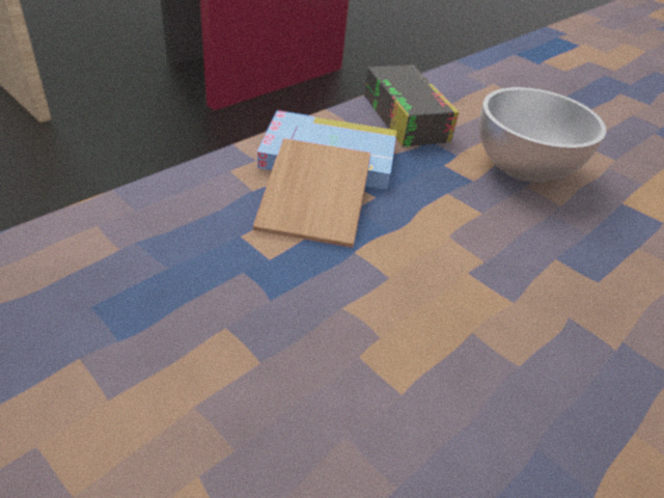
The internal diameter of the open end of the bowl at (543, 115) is 3 inches.
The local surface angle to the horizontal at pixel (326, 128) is 0°.
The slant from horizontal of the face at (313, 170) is 11°.
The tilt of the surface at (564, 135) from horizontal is 64°.
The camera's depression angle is 41°.
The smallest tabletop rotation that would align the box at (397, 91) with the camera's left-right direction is 72°.
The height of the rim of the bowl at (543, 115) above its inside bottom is 2 inches.
